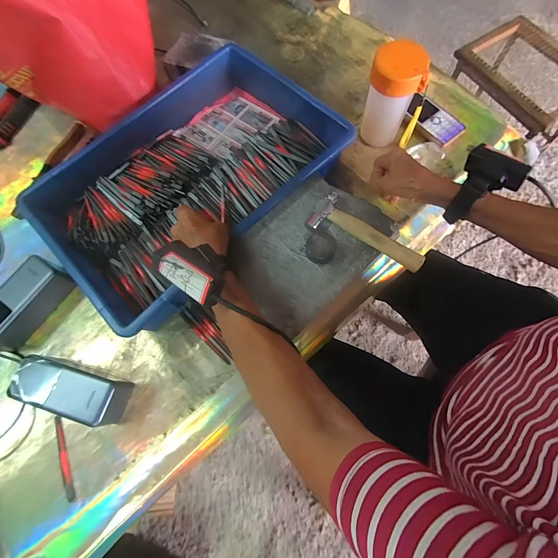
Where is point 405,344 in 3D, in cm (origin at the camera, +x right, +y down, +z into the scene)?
(38.5, 20.0, 91.9)

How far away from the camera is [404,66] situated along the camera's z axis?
386 mm

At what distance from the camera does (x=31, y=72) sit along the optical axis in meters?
0.48

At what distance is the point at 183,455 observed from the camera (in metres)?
0.39

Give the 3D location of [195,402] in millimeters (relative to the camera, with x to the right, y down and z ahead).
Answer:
(-110, 161, 396)

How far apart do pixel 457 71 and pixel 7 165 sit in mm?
1170

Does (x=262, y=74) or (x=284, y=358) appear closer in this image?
(x=284, y=358)

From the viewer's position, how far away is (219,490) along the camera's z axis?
0.81 metres

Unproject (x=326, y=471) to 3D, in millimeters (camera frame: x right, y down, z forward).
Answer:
(31, 126, 198)

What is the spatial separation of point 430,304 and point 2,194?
0.74 metres

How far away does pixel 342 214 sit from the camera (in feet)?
1.31

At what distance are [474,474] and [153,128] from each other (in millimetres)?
659

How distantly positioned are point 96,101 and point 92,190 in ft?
0.46

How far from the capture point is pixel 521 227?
1.126ft

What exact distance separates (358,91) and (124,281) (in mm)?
516

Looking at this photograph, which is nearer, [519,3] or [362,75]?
[362,75]

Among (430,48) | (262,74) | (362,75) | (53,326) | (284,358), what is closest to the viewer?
(284,358)

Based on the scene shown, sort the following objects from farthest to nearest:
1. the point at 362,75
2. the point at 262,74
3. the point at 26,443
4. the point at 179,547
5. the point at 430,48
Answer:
the point at 430,48
the point at 179,547
the point at 362,75
the point at 262,74
the point at 26,443

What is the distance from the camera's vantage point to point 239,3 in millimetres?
643

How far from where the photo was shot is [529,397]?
0.827ft

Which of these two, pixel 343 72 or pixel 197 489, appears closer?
pixel 343 72

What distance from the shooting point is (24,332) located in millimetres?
431

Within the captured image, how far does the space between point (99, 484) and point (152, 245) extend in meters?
0.31
